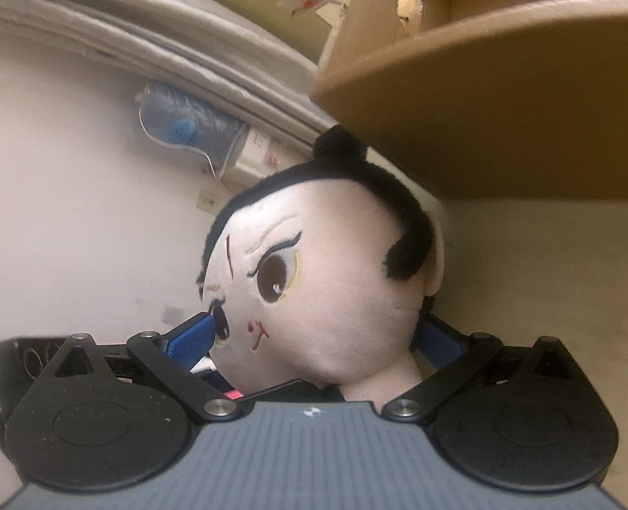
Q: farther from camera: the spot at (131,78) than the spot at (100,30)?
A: Yes
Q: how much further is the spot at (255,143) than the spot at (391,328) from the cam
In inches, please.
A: 44.9 inches
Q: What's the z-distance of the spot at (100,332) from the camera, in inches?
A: 47.2 inches
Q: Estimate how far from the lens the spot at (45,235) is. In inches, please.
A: 38.1 inches
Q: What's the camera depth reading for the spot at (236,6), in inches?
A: 41.8 inches
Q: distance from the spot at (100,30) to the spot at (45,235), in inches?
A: 33.5 inches
